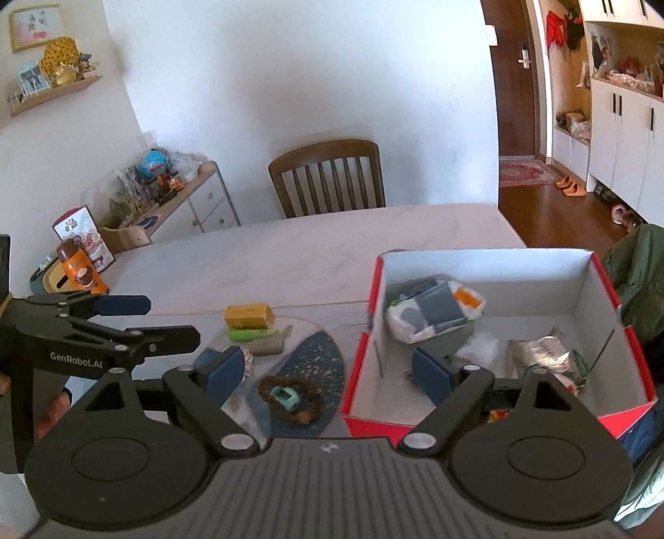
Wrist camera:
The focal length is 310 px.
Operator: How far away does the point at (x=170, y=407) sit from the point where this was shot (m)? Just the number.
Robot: 0.077
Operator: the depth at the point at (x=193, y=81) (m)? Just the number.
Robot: 1.079
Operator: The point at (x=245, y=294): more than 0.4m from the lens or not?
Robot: yes
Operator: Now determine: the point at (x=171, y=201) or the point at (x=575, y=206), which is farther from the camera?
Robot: point at (x=575, y=206)
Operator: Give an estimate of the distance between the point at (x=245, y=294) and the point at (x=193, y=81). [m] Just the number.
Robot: 1.134
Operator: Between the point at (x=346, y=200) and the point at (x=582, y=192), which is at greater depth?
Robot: point at (x=582, y=192)
